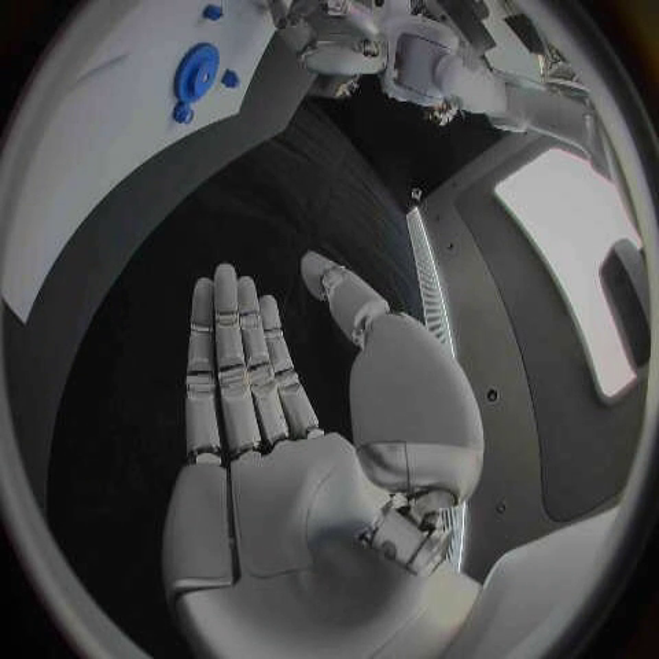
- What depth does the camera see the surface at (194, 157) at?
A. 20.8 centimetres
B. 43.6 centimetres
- A
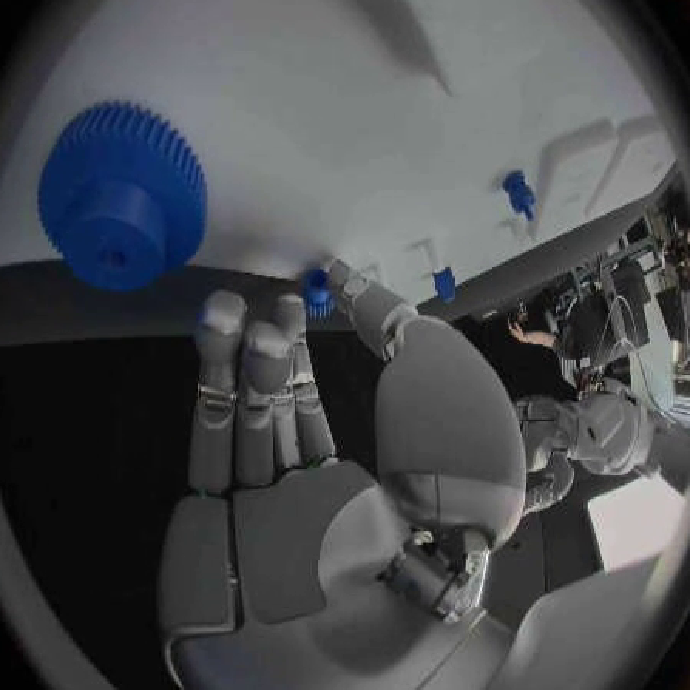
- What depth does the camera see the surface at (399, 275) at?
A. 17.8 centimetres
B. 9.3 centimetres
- A
